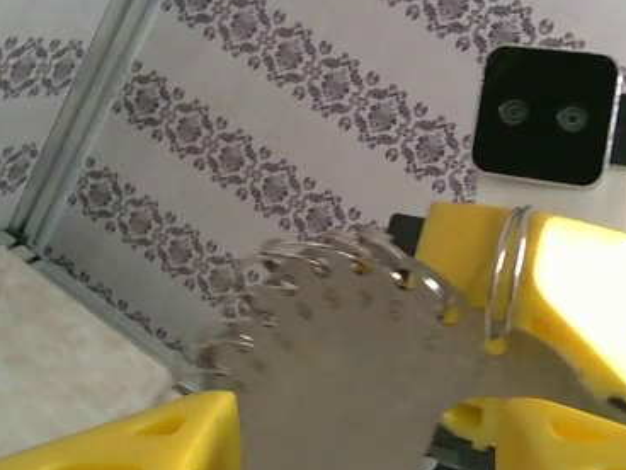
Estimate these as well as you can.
**Question:** Does the surface at 623,125 fall at a range of less than 10 centimetres from the camera?
**Answer:** Nope.

**Question:** Range to the surface at 82,298 (centimetres)? Roughly is fine.
**Answer:** 79 centimetres.

**Question:** What's the z-distance of the surface at 184,205 from the camera (centimetres)? Roughly is fine.
**Answer:** 79 centimetres.

**Question:** The surface at 560,229 is how far from the camera (centimetres)? Roughly is fine.
**Answer:** 12 centimetres.

